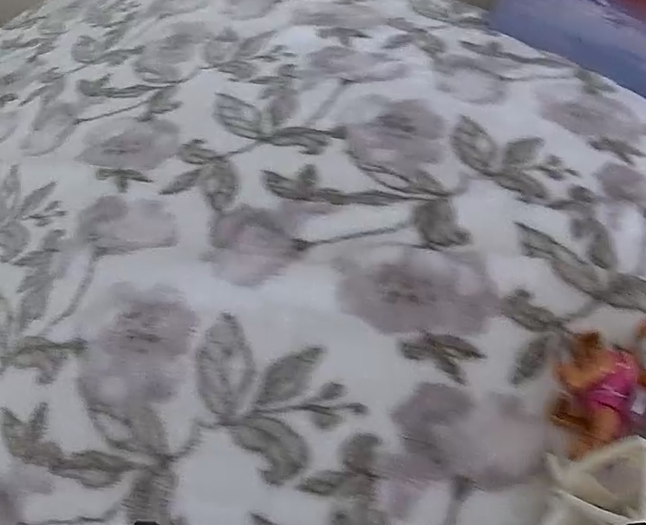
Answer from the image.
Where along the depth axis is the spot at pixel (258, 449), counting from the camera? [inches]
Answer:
8.2
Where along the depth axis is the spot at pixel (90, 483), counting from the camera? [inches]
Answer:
8.0
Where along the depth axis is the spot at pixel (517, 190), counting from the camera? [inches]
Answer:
11.3
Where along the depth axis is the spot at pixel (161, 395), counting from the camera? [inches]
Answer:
8.9
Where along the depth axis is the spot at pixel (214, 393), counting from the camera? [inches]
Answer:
8.9
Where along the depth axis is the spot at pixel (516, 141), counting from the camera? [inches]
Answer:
12.2
